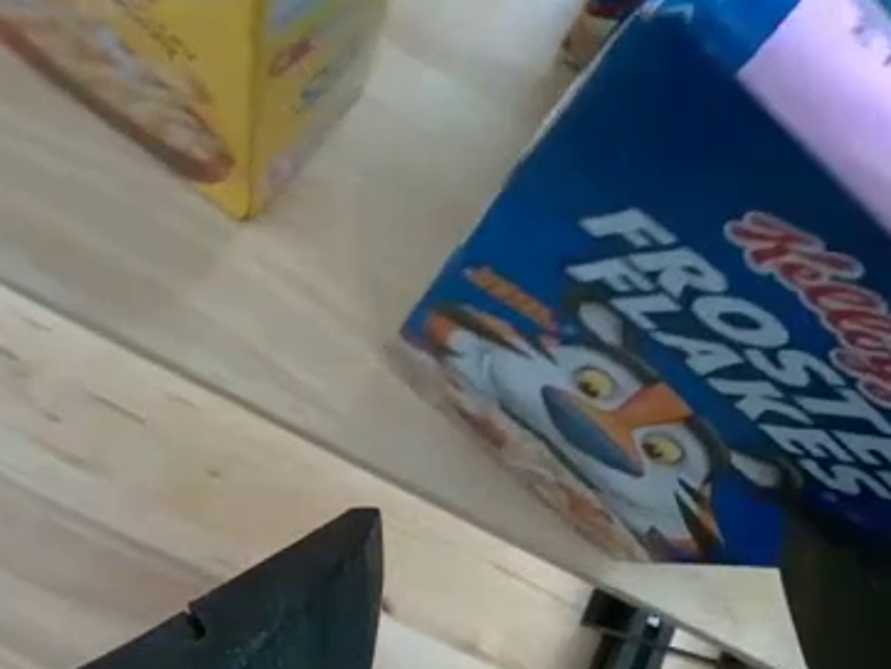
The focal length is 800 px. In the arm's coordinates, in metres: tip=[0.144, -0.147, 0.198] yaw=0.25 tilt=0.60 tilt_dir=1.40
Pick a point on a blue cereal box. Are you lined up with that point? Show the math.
Blue cereal box: pixel (855, 277)
Spot straight below the gripper: (478, 540)
Error right in the picture ≈ 0.005 m
Error up in the picture ≈ 0.020 m
Picture right, in the arm's axes = (cos(yaw), sin(yaw)) = (cos(0.25), sin(0.25)) = (0.969, 0.247)
Picture up, in the arm's axes = (-sin(yaw), cos(yaw)) = (-0.247, 0.969)
Move = error right · picture right + error up · picture up = 0.005 · (0.969, 0.247) + 0.020 · (-0.247, 0.969) = (0.000, 0.021) m
Goal = tip + move = (0.144, -0.147) + (0.000, 0.021) = (0.144, -0.126) m
Distance to move = √(0.000² + 0.021²) = 0.021 m
Lined up (within 0.02 m)? 0.021 ≥ 0.02, so no
